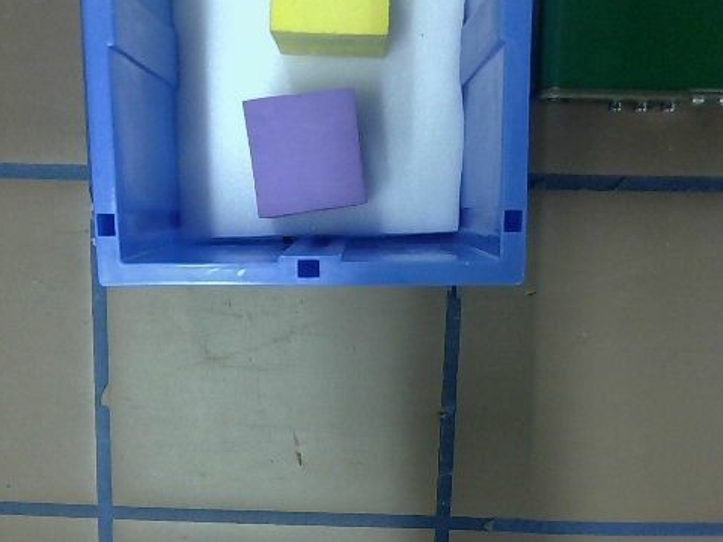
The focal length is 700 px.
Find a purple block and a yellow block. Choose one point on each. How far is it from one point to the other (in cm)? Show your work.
Purple block: at (303, 151), depth ≈ 36.4 cm
Yellow block: at (332, 5), depth ≈ 35.0 cm
Gap in the image plane ≈ 7.1 cm
Depth gap = 36.4 − 35.0 = 1.4 cm
Total distance = √(gap in the image plane² + depth gap²) = √(7.1² + 1.4²) = 7.2 cm
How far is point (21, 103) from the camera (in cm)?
45.1
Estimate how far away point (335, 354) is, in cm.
47.1
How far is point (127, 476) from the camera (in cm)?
49.0
